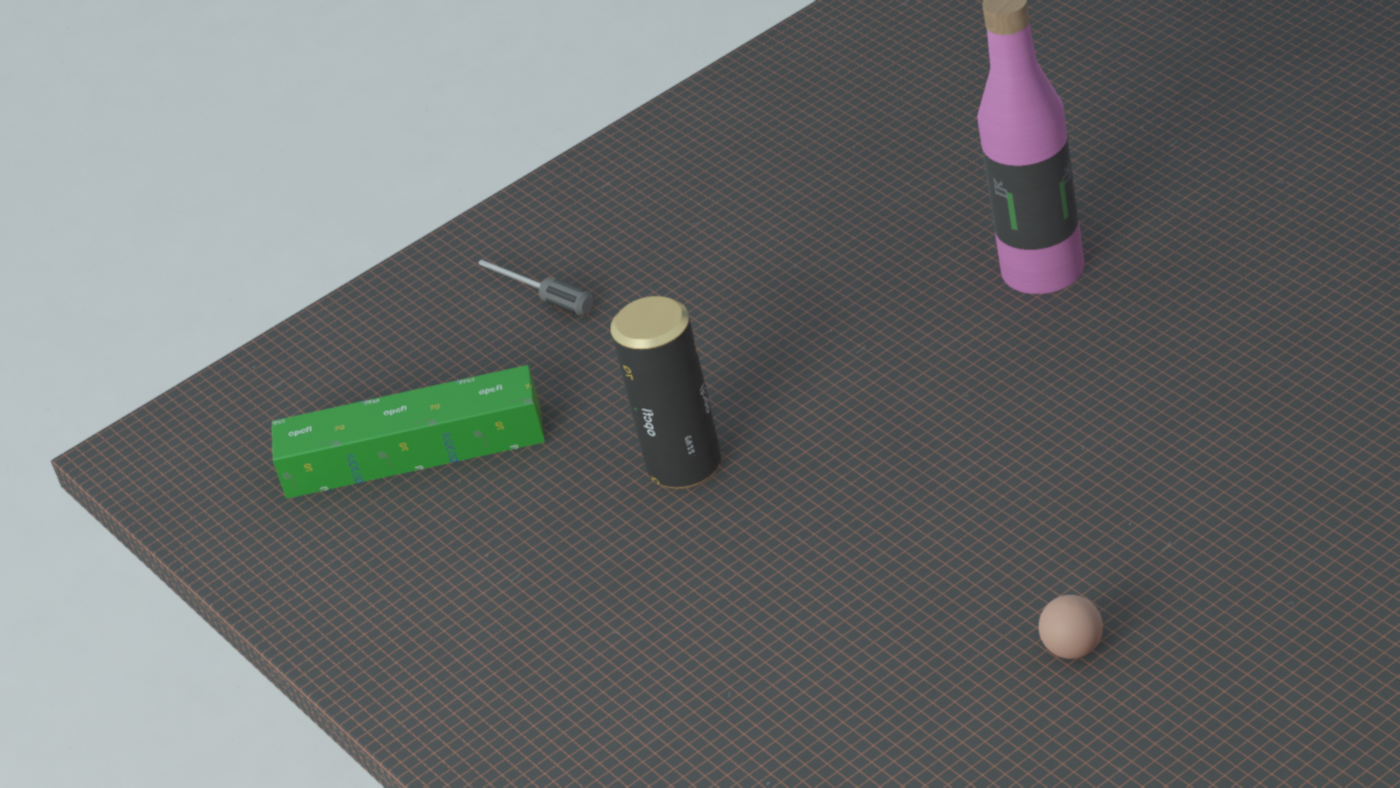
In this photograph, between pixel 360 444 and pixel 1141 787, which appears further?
pixel 360 444

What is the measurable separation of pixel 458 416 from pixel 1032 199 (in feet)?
1.407

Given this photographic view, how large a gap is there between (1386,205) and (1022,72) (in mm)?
305

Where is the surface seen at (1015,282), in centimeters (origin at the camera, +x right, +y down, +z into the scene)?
(22.6, -8.0, 233.0)

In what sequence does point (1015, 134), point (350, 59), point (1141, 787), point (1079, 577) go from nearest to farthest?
1. point (1141, 787)
2. point (1079, 577)
3. point (1015, 134)
4. point (350, 59)

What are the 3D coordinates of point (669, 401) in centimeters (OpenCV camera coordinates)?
(-2.0, 0.5, 218.0)

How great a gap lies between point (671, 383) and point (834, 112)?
1.459 ft

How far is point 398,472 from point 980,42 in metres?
0.615

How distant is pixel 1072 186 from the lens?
229.0cm

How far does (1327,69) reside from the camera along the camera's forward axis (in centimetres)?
246.8

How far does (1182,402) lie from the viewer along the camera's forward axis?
221.0 centimetres

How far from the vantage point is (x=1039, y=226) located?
2287 mm

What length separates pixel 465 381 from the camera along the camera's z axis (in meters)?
2.307

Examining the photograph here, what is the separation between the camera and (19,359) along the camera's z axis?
11.843 feet

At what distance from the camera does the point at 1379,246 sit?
229.8 centimetres

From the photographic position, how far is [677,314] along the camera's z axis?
7.101 feet
